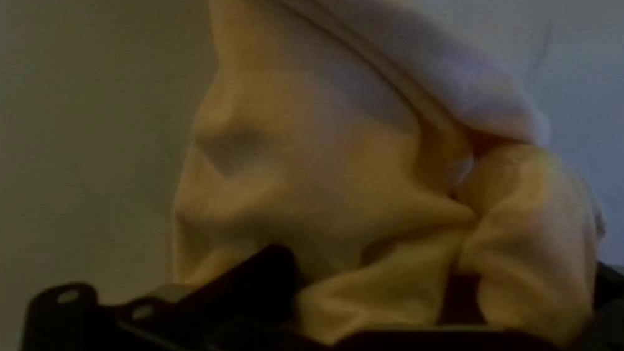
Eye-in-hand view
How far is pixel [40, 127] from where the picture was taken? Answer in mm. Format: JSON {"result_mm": 139}
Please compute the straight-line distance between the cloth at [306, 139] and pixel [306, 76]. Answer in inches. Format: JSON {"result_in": 0.6}
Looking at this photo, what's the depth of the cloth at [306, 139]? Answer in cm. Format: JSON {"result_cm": 11.5}
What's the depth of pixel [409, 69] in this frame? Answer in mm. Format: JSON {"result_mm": 116}
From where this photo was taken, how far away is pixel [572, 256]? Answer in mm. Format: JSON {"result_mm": 109}
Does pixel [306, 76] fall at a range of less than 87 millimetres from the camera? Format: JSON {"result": false}
